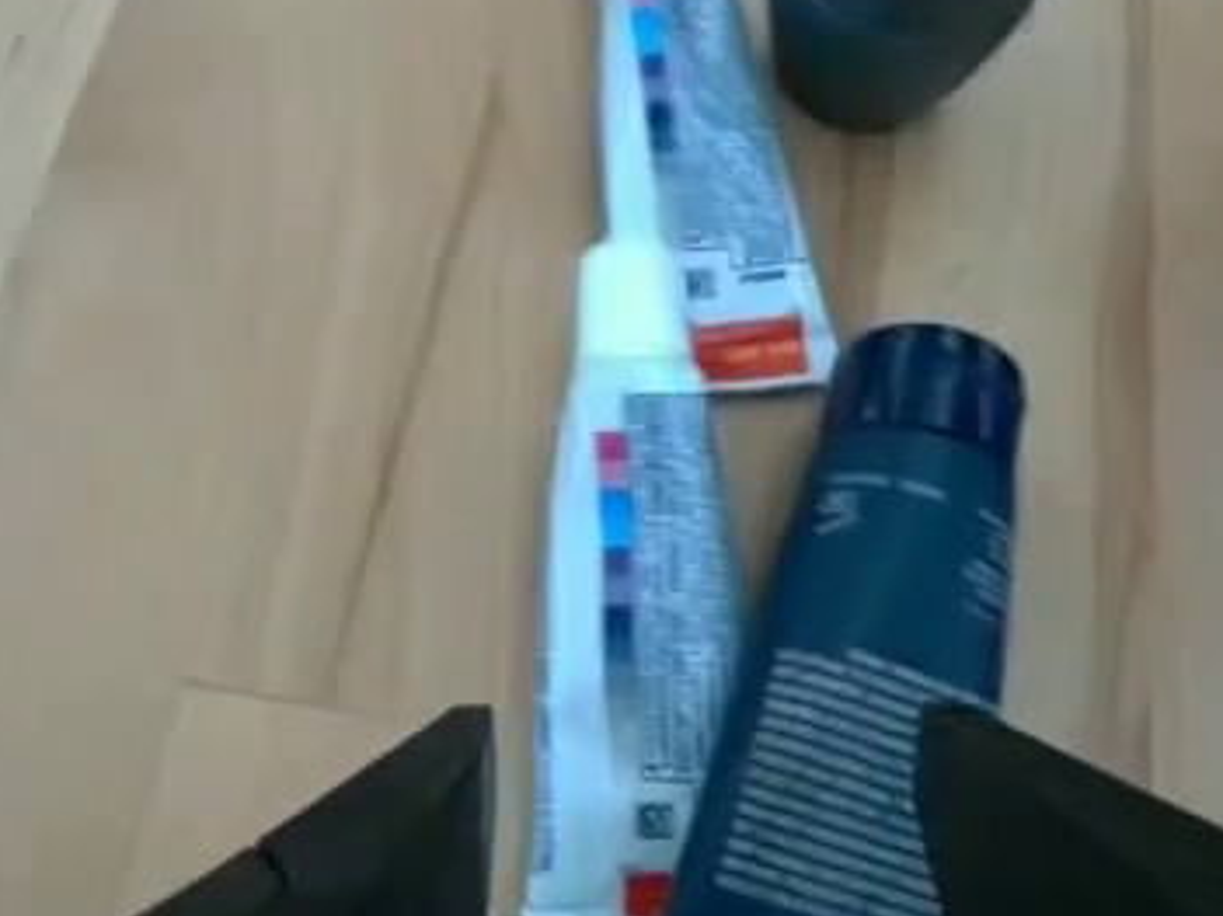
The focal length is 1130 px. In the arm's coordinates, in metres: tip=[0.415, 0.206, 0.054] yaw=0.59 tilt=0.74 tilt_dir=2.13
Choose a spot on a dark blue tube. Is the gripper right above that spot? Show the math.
Dark blue tube: pixel (851, 761)
Going straight down, the gripper lands at: (671, 812)
Error right in the image ~ 0.021 m
Error up in the image ~ 0.006 m
Image right, in the arm's axes = (cos(yaw), sin(yaw)) = (cos(0.59), sin(0.59)) = (0.831, 0.556)
Image up, in the arm's axes = (-sin(yaw), cos(yaw)) = (-0.556, 0.831)
Move = error right * image right + error up * image up = 0.021 * (0.831, 0.556) + 0.006 * (-0.556, 0.831) = (0.014, 0.017) m
New position = tip + move = (0.415, 0.206) + (0.014, 0.017) = (0.429, 0.223) m
Distance to move = sqrt(0.014**2 + 0.017**2) = 0.022 m
Lined up (within 0.02 m)? 0.022 >= 0.02, so no
